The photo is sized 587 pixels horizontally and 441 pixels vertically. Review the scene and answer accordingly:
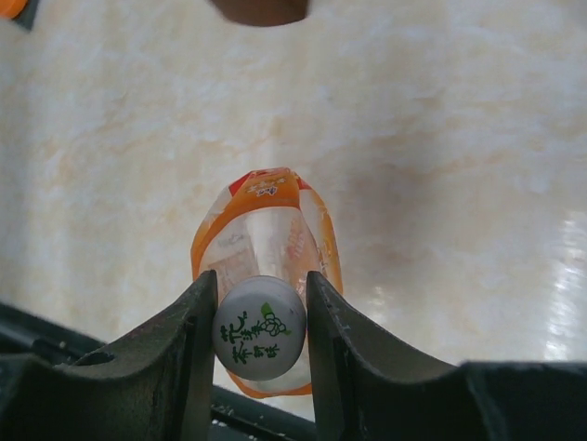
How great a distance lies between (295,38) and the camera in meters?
0.375

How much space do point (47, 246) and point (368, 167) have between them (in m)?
0.460

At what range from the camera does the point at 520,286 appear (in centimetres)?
30.9

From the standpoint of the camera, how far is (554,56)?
29.3cm

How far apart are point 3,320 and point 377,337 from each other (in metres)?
0.711

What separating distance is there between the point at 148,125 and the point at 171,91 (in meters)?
0.049

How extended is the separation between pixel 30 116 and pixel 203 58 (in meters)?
0.307

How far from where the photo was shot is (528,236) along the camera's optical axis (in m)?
0.306

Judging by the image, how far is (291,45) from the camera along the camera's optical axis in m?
0.377

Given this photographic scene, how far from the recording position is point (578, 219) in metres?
0.292

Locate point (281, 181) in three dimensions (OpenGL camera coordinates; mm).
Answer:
(-6, 18, -187)

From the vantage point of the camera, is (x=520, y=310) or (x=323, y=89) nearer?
(x=520, y=310)

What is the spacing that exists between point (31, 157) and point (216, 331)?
1.864ft

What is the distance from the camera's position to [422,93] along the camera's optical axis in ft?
1.089

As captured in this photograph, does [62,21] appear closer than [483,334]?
No

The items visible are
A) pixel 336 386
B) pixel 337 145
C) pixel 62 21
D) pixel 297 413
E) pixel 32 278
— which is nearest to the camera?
pixel 336 386

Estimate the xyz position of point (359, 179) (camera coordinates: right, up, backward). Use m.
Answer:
(0.058, 0.036, -0.357)

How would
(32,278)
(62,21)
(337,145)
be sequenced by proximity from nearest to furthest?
(337,145), (62,21), (32,278)

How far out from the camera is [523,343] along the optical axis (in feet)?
1.017

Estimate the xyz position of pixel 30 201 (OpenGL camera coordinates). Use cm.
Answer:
(-38.0, 2.7, -55.8)

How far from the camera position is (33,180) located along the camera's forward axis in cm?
55.1

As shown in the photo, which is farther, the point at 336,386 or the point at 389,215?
the point at 389,215

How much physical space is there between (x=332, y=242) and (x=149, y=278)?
33.5 centimetres
